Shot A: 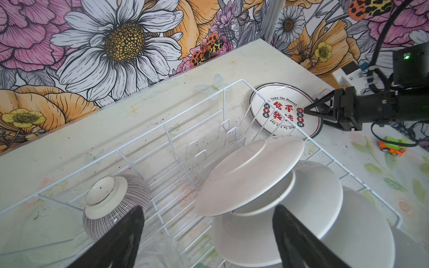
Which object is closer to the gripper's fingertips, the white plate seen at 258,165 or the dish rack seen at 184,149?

the white plate

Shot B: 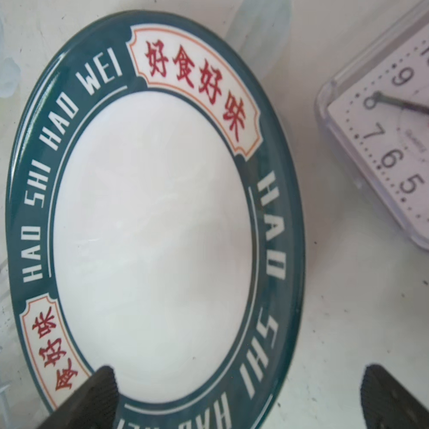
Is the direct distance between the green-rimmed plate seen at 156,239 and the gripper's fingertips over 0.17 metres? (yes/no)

no

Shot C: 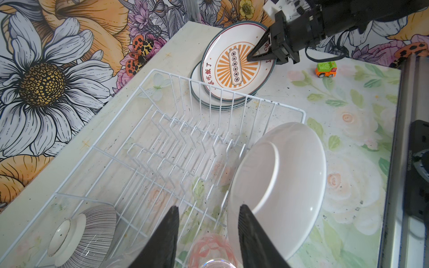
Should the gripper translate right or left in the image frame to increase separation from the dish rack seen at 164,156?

right

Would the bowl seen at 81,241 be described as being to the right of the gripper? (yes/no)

no

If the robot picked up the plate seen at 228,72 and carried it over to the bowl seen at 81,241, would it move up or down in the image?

down

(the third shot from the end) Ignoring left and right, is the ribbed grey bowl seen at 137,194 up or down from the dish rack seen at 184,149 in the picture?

down

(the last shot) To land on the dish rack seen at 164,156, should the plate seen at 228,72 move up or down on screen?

down

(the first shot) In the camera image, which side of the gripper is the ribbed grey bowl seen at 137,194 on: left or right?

left

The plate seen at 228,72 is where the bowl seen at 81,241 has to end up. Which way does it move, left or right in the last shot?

right

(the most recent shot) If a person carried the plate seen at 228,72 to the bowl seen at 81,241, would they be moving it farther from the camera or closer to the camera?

closer

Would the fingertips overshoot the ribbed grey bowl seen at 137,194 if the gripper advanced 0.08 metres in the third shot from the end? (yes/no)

no

